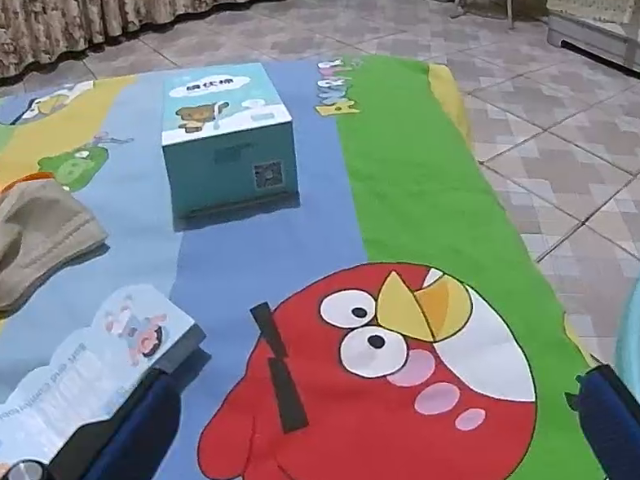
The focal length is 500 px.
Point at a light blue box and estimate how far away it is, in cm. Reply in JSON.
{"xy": [227, 129], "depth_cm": 24.9}
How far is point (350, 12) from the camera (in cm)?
231.6
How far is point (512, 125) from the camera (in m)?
1.397
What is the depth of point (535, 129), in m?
1.379
